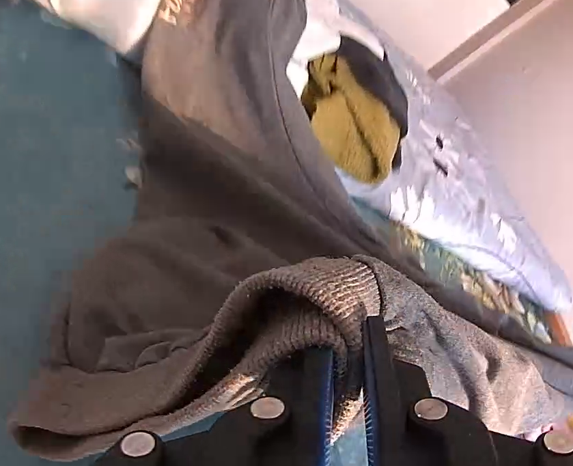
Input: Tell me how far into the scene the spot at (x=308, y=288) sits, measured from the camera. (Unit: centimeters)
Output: approx. 12.6 cm
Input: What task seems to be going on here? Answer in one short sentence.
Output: A gripper seems to be picking up or folding a piece of clothing.
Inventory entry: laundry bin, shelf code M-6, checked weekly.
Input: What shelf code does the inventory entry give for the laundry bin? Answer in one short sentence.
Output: The laundry bin's shelf code is M-6.
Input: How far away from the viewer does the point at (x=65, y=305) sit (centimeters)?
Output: approx. 25.8 cm
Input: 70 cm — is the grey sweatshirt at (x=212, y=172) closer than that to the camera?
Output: yes
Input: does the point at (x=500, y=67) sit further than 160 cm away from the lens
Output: yes
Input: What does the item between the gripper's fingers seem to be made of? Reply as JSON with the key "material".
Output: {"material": "knitted fabric"}
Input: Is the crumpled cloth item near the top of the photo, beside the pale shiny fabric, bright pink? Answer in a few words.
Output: No, it's mustard yellow and black.
